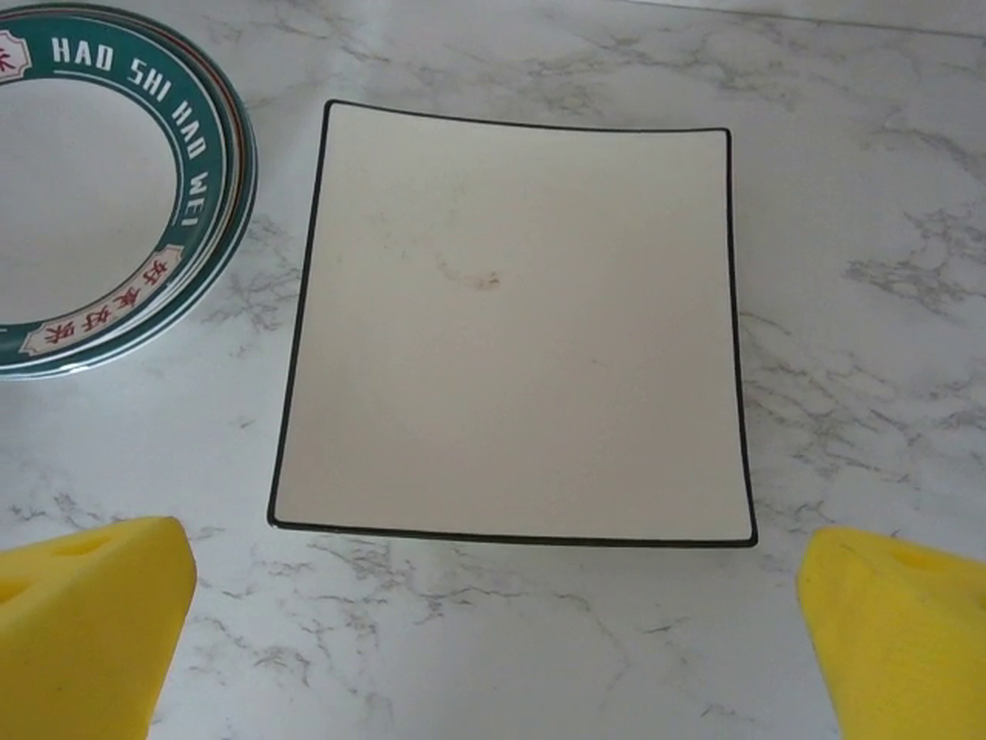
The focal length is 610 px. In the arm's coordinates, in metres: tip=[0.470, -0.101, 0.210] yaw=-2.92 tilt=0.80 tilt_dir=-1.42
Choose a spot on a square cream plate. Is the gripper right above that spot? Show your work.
Square cream plate: at (518, 322)
Going straight down, the gripper lands at: (468, 544)
Error right in the image ≈ 0.024 m
Error up in the image ≈ 0.110 m
Image right, in the arm's axes = (cos(yaw), sin(yaw)) = (cos(-2.92), sin(-2.92)) = (-0.976, -0.220)
Image up, in the arm's axes = (-sin(yaw), cos(yaw)) = (0.220, -0.976)
Move = error right × image right + error up × image up = 0.024 × (-0.976, -0.220) + 0.110 × (0.220, -0.976) = (0.001, -0.113) m
Goal = tip + move = (0.470, -0.101) + (0.001, -0.113) = (0.471, -0.214) m
Distance to move = √(0.001² + (-0.113)²) = 0.113 m
Lined up (within 0.02 m)? 0.113 ≥ 0.02, so no
